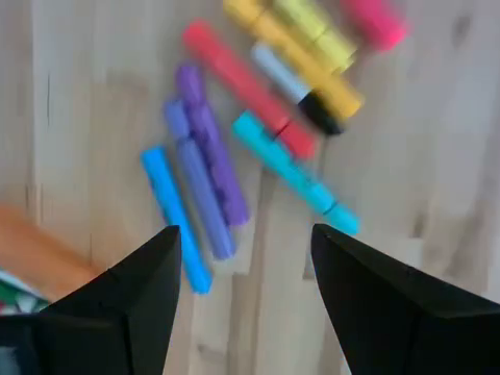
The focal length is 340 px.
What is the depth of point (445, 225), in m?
0.259
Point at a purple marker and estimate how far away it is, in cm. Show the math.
Pixel: (189, 76)
Endpoints: (182, 64), (238, 224)
Span in the image = √((238 - 182)² + (224 - 64)²) = 170 px
True span ≈ 12.2 cm
Depth = focal length × true span / span in the image = 340 × 12.2 / 170 = 24.4 cm
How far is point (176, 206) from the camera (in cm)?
25.3
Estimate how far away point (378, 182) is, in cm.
25.5
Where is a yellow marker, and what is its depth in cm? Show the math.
Pixel: (309, 20)
Endpoints: (305, 39), (327, 20)
Span in the image = √((327 - 305)² + (39 - 20)²) = 29 px
True span ≈ 1.8 cm
Depth = focal length × true span / span in the image = 340 × 1.8 / 29 = 21.1 cm
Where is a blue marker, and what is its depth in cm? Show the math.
Pixel: (154, 160)
Endpoints: (149, 149), (204, 293)
Span in the image = √((204 - 149)² + (293 - 149)²) = 154 px
True span ≈ 12.0 cm
Depth = focal length × true span / span in the image = 340 × 12.0 / 154 = 26.5 cm
